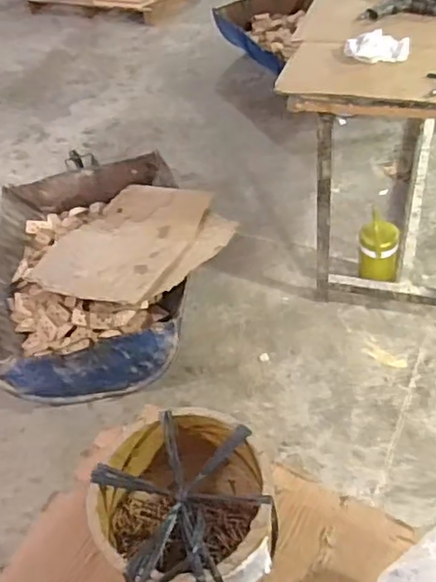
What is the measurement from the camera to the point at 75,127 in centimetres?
279.5

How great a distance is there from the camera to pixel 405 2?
1.549 metres

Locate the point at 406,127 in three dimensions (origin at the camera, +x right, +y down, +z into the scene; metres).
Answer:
(0.748, -0.652, 2.412)

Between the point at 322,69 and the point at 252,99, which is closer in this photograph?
the point at 322,69

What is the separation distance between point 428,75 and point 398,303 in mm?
679

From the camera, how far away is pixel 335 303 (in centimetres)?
196.5

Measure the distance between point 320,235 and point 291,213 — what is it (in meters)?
0.451

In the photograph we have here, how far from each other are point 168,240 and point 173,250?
6.3cm

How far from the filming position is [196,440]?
84.8 centimetres

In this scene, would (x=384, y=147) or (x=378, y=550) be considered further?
(x=384, y=147)

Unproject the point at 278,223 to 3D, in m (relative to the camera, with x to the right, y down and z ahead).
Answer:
(0.212, -0.241, 2.154)

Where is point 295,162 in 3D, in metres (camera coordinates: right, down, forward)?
(0.300, -0.499, 2.355)

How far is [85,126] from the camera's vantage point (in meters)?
2.792

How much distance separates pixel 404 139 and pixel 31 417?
171.3 cm

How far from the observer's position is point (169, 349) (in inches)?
67.07

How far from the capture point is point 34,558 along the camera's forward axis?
0.785 m

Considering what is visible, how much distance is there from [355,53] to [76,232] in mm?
1120

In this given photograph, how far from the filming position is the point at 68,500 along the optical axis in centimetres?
82.8

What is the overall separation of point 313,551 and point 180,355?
117.5cm

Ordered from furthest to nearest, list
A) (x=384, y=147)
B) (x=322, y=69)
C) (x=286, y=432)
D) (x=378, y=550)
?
1. (x=384, y=147)
2. (x=286, y=432)
3. (x=322, y=69)
4. (x=378, y=550)

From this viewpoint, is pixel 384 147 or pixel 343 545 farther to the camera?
pixel 384 147

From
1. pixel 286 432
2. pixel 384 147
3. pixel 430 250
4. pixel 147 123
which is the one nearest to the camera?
pixel 286 432

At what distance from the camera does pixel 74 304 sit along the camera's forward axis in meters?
1.865
